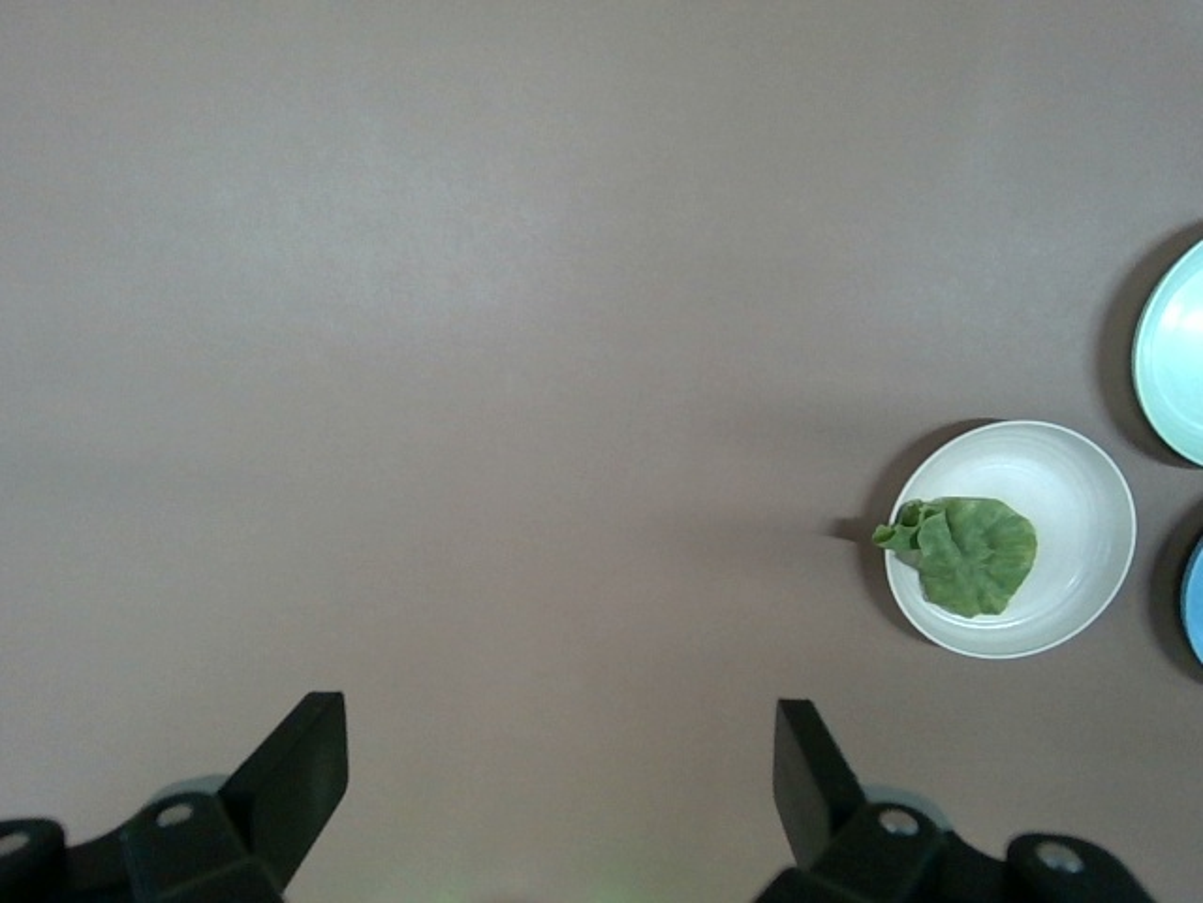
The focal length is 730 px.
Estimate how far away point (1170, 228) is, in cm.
54.8
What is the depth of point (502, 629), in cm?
62.3
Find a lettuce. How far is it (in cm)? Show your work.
Location: (970, 546)
Edge pixels: (923, 586), (1005, 504)
Size in the image = sqrt((1005 - 923)**2 + (586 - 504)**2) = 116 px
Real size ~ 9.2 cm
Distance from the camera = focal length * real size / size in the image = 730 * 9.2 / 116 = 57.9 cm
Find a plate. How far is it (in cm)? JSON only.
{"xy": [1034, 465], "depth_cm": 58.0}
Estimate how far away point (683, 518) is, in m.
0.60
